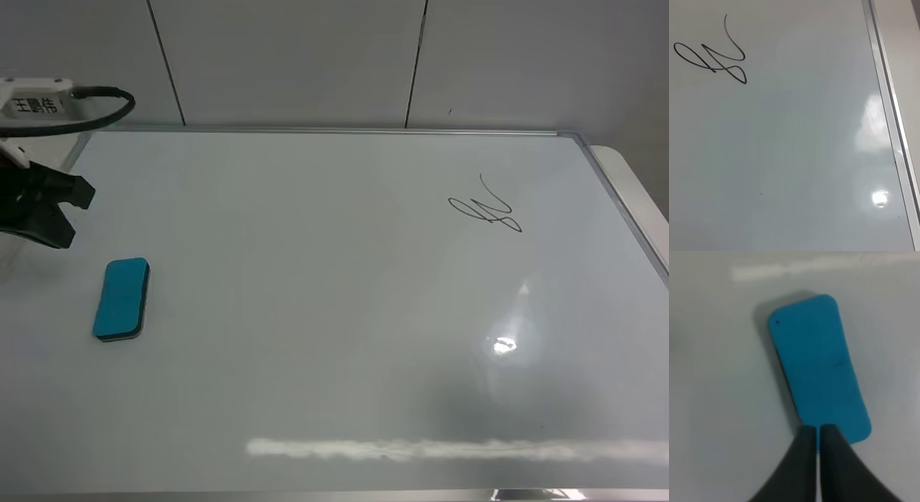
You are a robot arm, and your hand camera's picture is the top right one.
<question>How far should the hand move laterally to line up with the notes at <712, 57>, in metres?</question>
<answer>0.089 to the left</answer>
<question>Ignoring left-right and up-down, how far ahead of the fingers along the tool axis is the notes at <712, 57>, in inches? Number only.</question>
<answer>15.9</answer>
